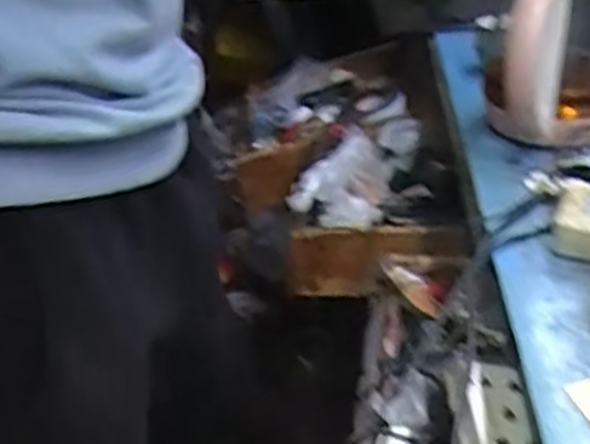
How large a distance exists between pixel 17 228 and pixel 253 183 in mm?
869

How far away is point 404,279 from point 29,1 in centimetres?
44.4

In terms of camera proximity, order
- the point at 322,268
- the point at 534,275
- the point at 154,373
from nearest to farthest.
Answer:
the point at 534,275 < the point at 322,268 < the point at 154,373

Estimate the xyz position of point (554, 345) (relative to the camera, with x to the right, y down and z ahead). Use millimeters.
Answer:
(172, 82, 546)

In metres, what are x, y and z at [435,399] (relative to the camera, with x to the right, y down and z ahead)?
(0.107, 0.135, 0.629)

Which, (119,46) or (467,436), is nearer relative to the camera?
(119,46)

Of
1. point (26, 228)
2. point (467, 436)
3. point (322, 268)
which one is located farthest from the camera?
point (322, 268)

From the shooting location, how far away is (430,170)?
1.089 metres

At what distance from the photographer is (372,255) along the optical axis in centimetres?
92.8

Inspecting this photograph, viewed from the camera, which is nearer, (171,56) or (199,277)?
(171,56)

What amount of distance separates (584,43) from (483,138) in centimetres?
14.4

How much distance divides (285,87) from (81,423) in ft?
3.324

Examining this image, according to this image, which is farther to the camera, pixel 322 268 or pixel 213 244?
pixel 322 268

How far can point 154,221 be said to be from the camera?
60.1cm

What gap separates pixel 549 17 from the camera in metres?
0.731

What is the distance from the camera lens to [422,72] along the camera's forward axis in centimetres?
151.6

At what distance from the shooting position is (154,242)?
2.045 feet

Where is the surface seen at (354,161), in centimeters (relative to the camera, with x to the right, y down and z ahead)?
(7.4, -7.5, 101.5)

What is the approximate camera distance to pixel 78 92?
1.566ft

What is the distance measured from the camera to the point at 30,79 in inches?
17.57

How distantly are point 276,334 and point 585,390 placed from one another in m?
1.246

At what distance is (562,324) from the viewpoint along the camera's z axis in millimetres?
565

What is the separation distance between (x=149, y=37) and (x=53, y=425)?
10.40 inches
